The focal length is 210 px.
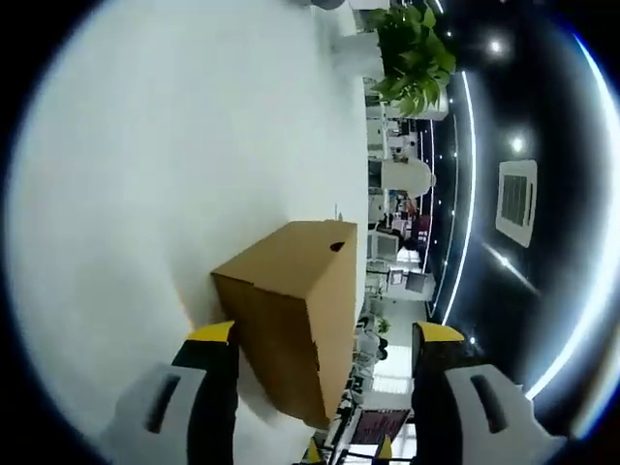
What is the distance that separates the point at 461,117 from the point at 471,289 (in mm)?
3898

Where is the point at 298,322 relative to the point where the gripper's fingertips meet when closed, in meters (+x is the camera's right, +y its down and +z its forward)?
(-0.012, 0.006, 0.001)

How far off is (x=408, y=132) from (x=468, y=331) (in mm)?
5697

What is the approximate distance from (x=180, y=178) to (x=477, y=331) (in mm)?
4500

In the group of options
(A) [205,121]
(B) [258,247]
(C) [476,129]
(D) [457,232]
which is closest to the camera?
(A) [205,121]

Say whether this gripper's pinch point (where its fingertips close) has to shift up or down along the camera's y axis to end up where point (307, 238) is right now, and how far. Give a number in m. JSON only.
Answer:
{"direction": "up", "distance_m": 0.047}

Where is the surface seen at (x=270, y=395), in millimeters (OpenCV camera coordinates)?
(-73, 232, 222)

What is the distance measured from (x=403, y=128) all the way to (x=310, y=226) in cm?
660.3

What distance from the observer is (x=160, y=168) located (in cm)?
9.8

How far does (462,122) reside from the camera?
3.387 m

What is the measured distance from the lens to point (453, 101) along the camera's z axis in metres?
3.473

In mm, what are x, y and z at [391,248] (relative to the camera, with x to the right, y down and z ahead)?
(983, 179, 2737)

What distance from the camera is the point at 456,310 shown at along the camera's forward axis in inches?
150.38

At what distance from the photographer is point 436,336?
7.9cm

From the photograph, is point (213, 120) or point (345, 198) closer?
point (213, 120)

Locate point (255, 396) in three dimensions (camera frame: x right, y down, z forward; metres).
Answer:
(-0.087, 0.212, 0.197)

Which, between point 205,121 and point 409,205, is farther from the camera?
point 409,205

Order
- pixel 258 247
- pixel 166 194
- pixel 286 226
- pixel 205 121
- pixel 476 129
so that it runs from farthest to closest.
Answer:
pixel 476 129 → pixel 286 226 → pixel 258 247 → pixel 205 121 → pixel 166 194

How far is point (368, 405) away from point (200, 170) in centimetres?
516.6

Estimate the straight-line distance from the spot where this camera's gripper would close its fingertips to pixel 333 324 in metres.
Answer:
0.061

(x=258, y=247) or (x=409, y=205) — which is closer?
(x=258, y=247)

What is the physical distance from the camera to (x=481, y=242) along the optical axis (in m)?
3.002

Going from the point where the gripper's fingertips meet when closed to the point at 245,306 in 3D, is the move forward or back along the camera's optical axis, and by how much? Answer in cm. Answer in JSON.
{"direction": "forward", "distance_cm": 2.1}

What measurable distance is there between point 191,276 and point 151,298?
0.129 ft

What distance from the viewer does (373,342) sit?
3.218 m

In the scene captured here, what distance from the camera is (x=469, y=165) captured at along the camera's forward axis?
11.580 ft

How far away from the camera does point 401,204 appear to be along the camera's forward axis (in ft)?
19.860
